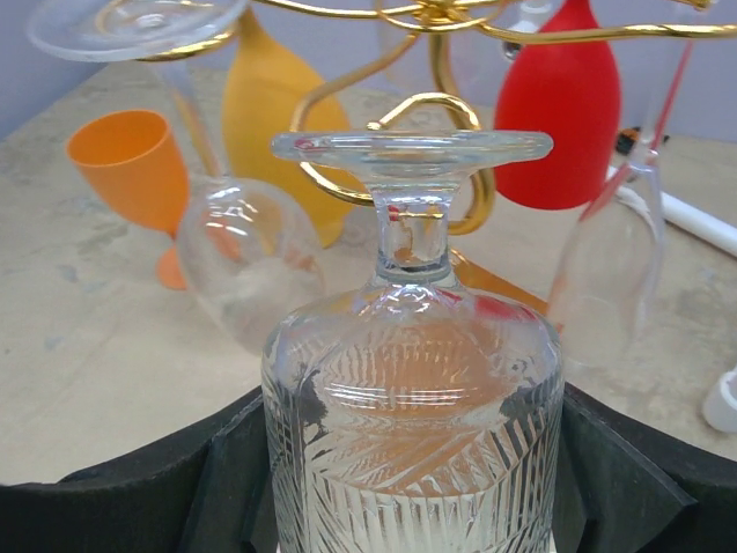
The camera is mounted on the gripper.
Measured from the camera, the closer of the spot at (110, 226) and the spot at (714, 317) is the spot at (714, 317).
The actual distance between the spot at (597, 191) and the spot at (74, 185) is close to 64.9 centimeters.
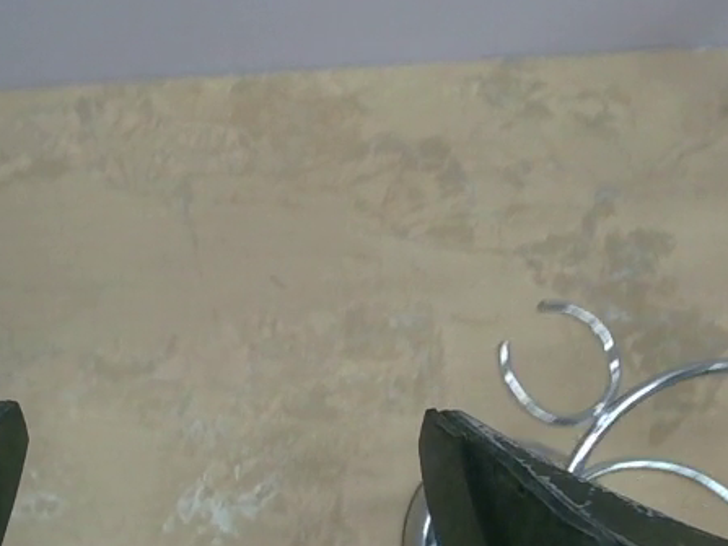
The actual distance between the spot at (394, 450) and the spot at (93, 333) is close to 22.2 centimeters.
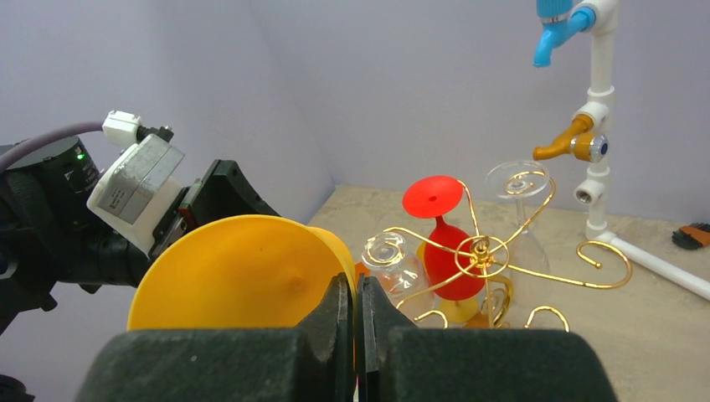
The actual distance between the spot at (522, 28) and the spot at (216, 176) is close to 57.9 centimeters.
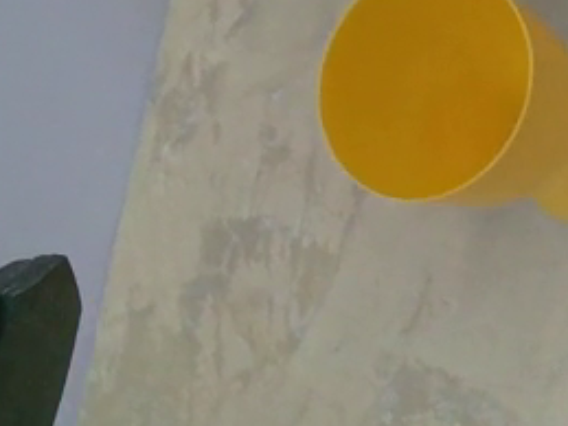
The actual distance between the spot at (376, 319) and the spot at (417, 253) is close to 4.3 centimeters.
